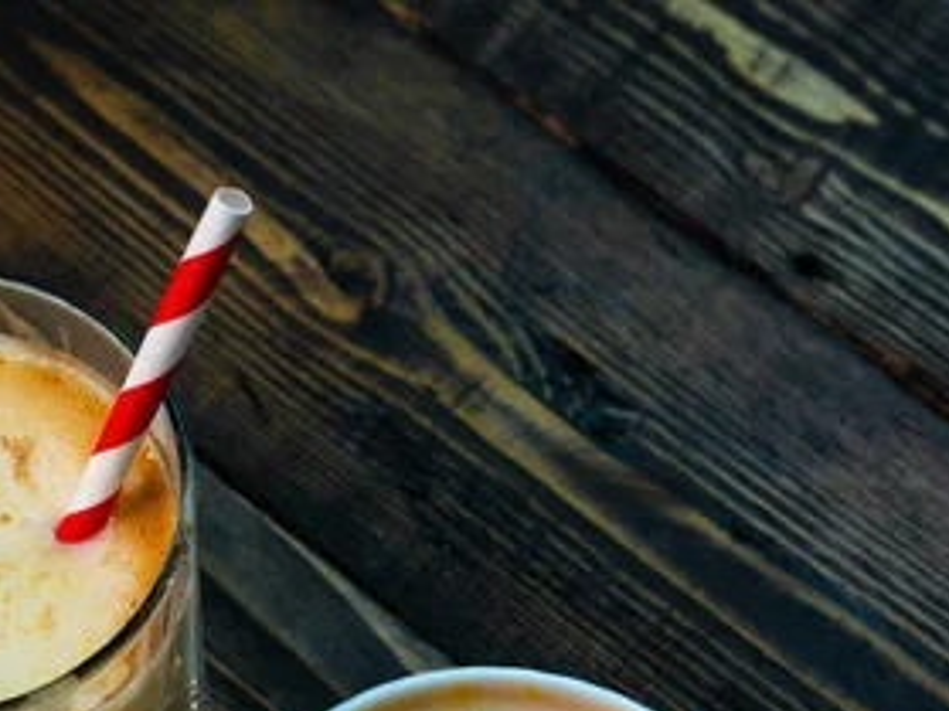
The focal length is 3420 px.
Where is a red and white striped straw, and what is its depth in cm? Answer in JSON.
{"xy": [154, 365], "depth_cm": 51.7}
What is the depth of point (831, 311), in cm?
63.8
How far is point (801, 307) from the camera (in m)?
0.638
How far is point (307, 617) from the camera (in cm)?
61.3
